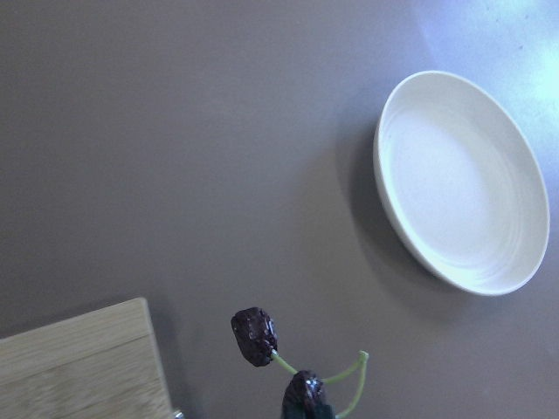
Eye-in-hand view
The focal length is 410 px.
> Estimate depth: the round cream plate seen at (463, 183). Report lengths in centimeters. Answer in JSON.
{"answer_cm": 37.4}
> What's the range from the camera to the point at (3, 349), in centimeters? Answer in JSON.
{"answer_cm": 18.8}
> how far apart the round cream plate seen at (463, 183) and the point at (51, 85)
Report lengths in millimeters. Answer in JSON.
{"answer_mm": 337}
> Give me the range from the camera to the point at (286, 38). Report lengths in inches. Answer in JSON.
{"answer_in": 13.3}
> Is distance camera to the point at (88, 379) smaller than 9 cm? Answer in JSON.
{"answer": false}
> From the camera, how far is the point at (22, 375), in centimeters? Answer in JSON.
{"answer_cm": 18.8}
